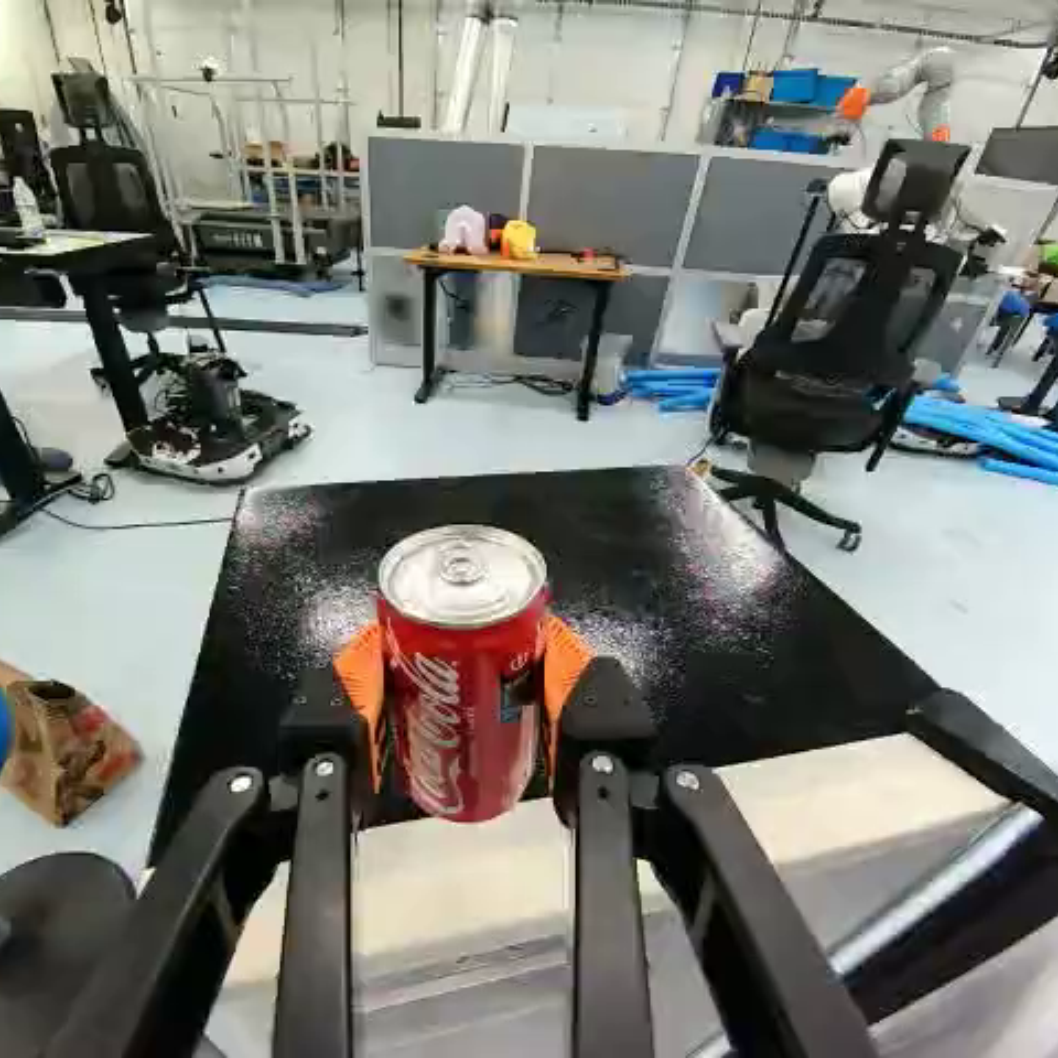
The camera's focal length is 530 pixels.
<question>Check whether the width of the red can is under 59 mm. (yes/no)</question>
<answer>Yes</answer>
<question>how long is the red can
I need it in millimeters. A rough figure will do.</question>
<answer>110 mm</answer>
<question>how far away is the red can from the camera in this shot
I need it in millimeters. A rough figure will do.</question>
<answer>167 mm</answer>
